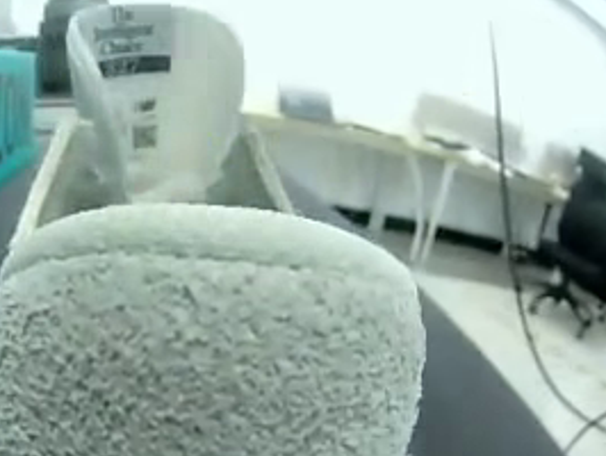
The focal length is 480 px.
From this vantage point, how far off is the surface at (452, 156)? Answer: Approximately 294 centimeters.
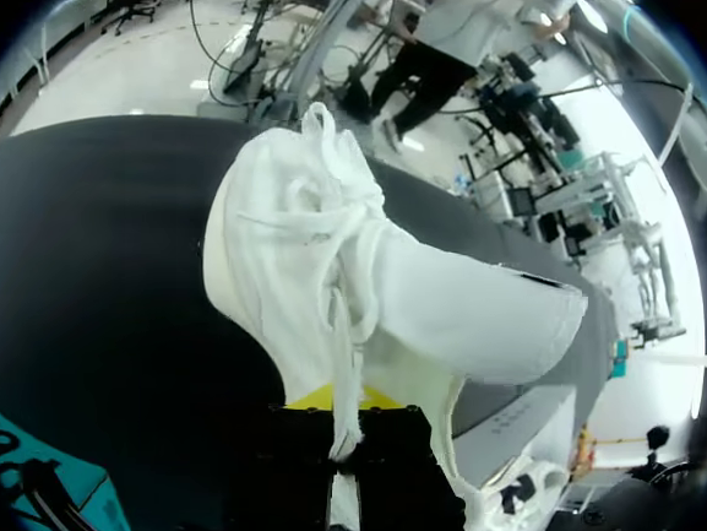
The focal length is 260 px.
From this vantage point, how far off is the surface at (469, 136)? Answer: Approximately 250 centimeters.
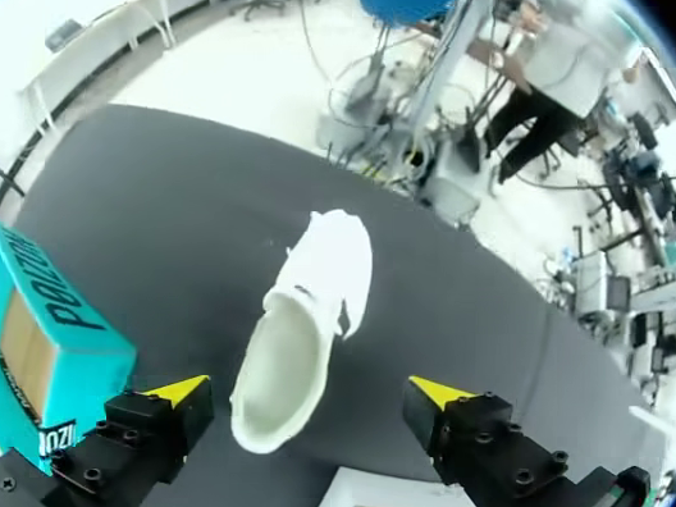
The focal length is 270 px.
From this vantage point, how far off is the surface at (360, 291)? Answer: Approximately 33 centimeters.
